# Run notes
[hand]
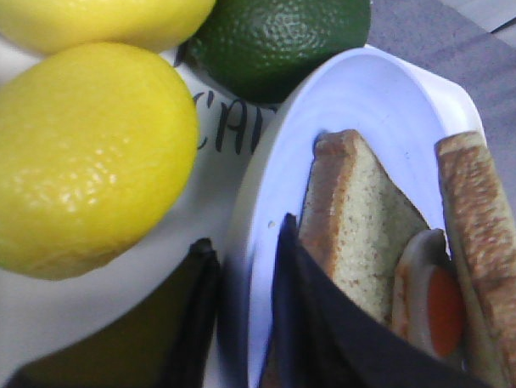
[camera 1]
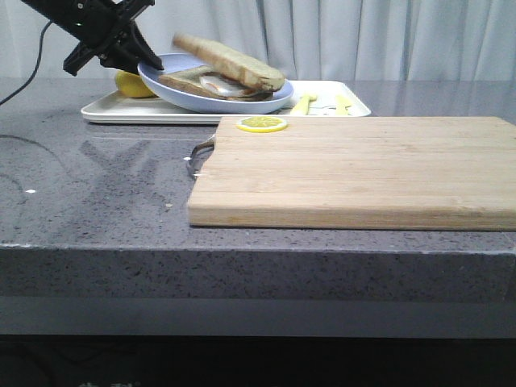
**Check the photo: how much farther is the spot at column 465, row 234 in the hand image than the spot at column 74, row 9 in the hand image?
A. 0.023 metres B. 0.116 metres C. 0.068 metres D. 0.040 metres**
D

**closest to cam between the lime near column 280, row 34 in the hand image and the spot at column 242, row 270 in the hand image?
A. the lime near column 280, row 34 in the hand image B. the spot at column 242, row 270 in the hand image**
B

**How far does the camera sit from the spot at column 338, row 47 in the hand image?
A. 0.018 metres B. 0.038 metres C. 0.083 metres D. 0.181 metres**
D

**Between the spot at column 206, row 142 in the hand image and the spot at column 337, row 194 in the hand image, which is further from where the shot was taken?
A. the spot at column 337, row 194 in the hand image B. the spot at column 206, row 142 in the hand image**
B

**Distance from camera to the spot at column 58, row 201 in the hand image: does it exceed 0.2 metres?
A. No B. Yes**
A

